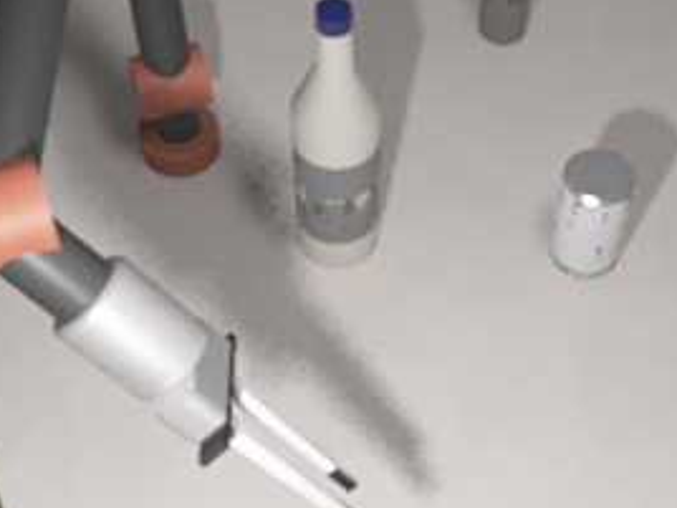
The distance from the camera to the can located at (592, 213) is 1.28 m.
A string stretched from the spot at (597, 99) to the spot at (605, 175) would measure 0.23 m.
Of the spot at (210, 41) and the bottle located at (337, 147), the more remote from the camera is the spot at (210, 41).
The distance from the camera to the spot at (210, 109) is 1.45 m.
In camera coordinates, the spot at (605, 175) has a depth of 1.29 m.
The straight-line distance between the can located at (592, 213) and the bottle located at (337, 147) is 0.24 m.
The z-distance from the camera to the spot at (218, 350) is 0.94 m.
